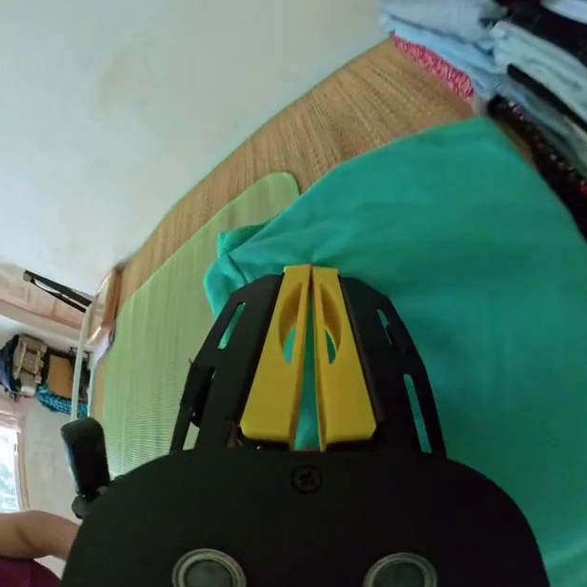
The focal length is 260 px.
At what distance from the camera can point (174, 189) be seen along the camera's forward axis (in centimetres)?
112.0

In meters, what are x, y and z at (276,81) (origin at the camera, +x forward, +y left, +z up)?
(0.751, 0.071, 0.746)

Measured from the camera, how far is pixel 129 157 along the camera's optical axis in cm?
92.9

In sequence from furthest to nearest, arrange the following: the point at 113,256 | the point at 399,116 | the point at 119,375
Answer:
the point at 113,256 → the point at 119,375 → the point at 399,116

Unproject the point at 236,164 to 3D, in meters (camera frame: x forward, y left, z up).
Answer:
(0.911, 0.219, 0.482)

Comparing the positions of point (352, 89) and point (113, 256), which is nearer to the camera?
point (352, 89)

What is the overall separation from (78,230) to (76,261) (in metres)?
0.33

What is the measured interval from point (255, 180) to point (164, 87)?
52.2cm

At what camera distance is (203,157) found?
1001 millimetres

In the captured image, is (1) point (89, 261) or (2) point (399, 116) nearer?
(2) point (399, 116)

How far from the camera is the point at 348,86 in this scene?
0.63 m

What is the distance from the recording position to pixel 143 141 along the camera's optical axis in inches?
34.67

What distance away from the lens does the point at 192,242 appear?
0.94 metres

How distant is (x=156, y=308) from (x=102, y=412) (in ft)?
2.68

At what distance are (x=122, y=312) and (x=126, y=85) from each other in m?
1.12

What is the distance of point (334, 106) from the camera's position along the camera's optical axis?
0.64 meters

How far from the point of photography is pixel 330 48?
644mm

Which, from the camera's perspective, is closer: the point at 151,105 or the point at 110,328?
the point at 151,105

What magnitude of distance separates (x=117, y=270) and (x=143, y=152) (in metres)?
0.92

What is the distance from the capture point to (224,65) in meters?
0.68

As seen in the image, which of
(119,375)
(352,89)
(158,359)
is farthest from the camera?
(119,375)

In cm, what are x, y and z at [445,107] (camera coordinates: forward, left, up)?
(39.5, -30.4, 37.2)

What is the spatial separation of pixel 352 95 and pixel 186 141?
0.69 meters
